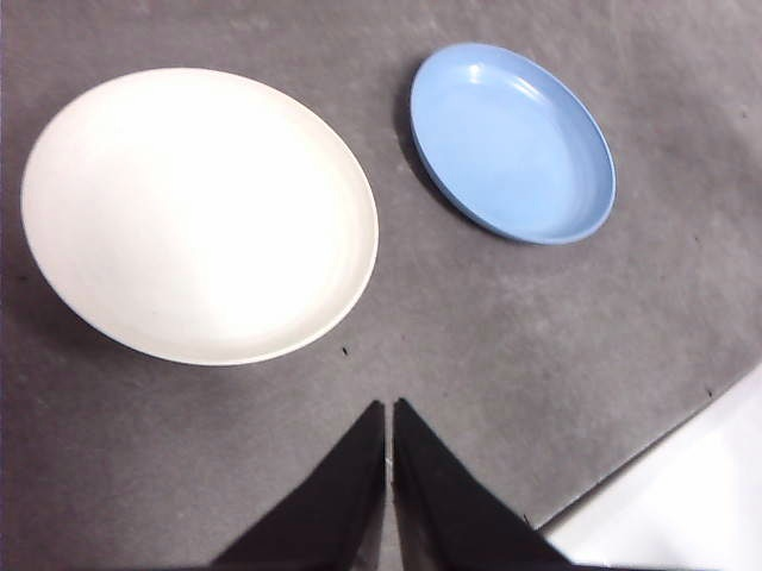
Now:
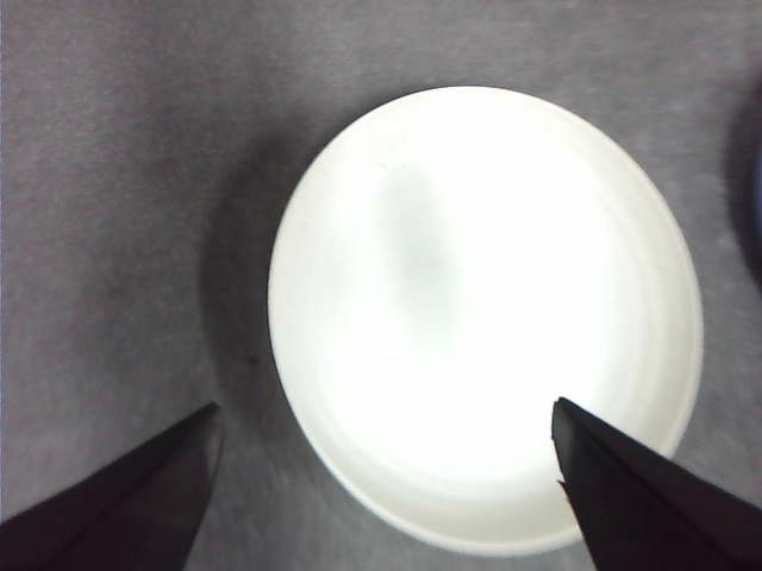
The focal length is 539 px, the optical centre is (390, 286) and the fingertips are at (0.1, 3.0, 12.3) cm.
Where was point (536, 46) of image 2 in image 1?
[238, 51]
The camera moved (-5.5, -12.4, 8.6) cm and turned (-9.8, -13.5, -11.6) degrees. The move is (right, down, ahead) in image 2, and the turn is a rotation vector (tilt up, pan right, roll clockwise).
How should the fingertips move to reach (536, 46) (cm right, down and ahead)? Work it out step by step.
Same point in image 1: (238, 51)
Lens distortion: small
Corrected for the turn = (238, 51) rotated by (9.8, 13.5, 11.6) degrees = (423, -75)
Parallax in y = -75 − 46 = -121 px
Pixels from centre = -75 − 286 = -361 px
Depth = (focal length × move down − pixels from centre × move ahead) ÷ parallax = (539 × (-12.4) − (-361) × 8.6) ÷ (-121) = (-6683.6 − (-3104.6)) ÷ (-121) = -3579 ÷ (-121) = 29.6 cm
Right of the camera = (x − centre x) × depth ÷ focal length = (536 − 390) × 29.6 ÷ 539 = 8.0 cm
Down from the camera = (y − centre y) × depth ÷ focal length = (46 − 286) × 29.6 ÷ 539 = -13.2 cm
Offset = (right, down, depth) − fingertips = (8.0, -13.2, 29.6) − (0.1, 3.0, 12.3) = (7.9, -16.2, 17.3) cm
If I closed now, would that point be between the fingertips? no
